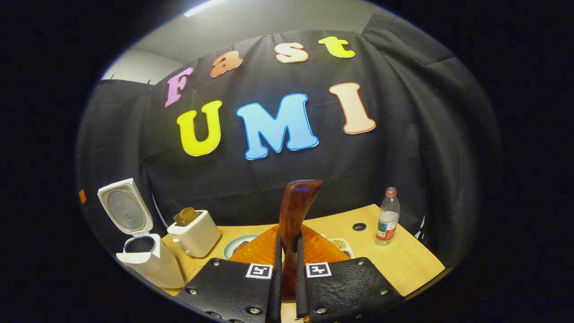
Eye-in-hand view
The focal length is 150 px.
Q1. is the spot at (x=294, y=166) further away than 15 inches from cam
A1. yes

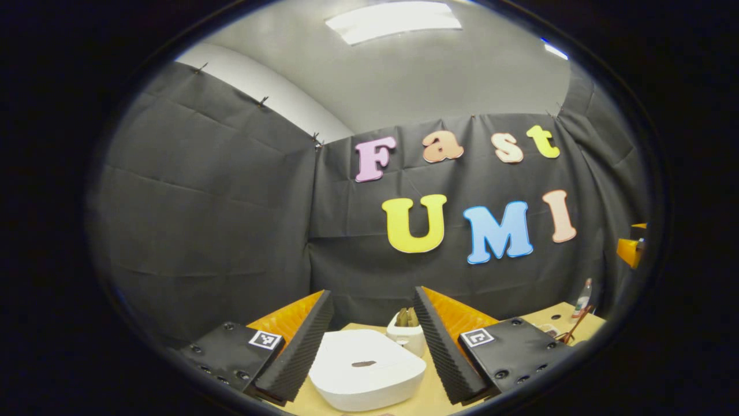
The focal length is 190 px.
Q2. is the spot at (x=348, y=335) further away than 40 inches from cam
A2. no

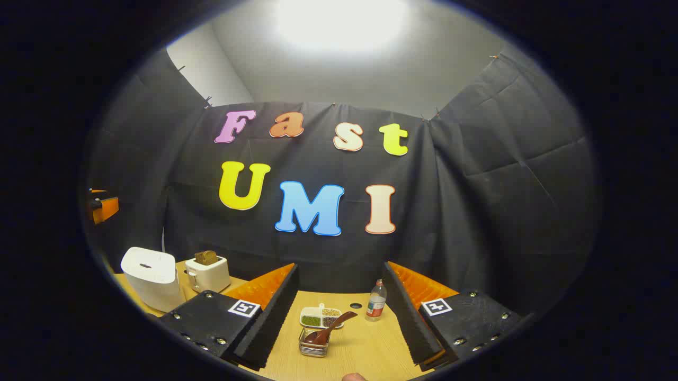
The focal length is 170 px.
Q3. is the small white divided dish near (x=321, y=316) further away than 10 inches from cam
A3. yes

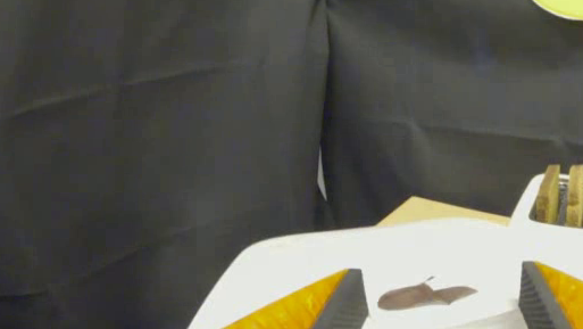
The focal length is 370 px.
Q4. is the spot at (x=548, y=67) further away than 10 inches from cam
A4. yes

